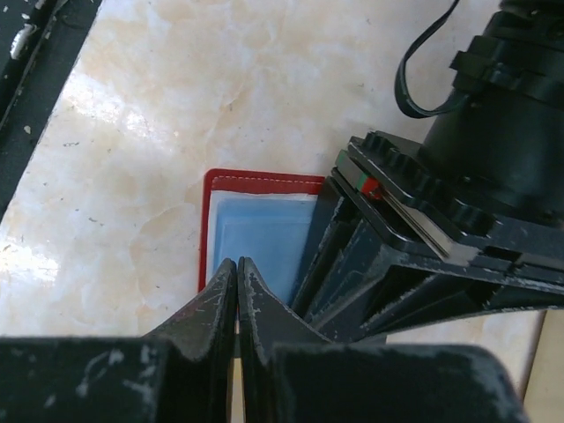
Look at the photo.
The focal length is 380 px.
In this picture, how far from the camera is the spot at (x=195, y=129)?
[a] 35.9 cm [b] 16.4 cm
[b] 16.4 cm
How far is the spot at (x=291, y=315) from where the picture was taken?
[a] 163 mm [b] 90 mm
[b] 90 mm
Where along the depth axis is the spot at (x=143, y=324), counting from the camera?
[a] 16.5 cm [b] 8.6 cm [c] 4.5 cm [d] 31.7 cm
[a] 16.5 cm
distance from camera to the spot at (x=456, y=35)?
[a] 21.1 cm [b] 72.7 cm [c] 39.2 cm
[a] 21.1 cm
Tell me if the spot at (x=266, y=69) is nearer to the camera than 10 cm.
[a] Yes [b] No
[b] No
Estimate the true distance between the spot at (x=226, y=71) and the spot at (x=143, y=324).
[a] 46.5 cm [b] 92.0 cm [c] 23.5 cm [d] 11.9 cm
[d] 11.9 cm
